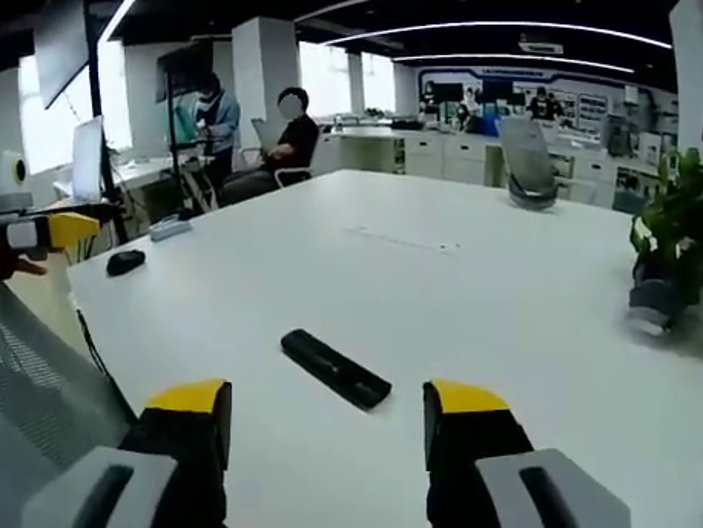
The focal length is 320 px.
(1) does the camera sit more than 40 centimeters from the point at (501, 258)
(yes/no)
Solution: Yes.
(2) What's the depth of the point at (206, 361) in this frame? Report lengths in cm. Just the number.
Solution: 37.6
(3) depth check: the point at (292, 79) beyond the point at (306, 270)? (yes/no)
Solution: Yes.
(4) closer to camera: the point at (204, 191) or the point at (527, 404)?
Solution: point at (527, 404)
